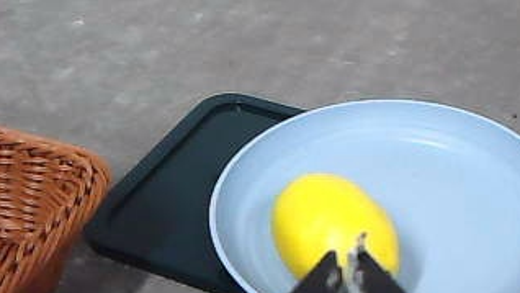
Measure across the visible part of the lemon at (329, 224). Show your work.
Physical span ≈ 5.9 cm
Endpoints: (271, 228), (389, 220)
Span in pixels = √((389 - 271)² + (228 - 220)²) = 118 px
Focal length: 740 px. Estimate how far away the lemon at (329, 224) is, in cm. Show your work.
Depth = focal length × physical span / span in pixels = 740 × 5.9 / 118 = 37.0 cm
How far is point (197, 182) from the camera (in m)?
0.467
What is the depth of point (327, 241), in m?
0.353
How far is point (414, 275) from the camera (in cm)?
39.3
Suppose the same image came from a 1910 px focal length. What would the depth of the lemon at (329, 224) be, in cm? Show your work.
Depth = focal length × physical span / span in pixels = 1910 × 5.9 / 118 = 95.5 cm
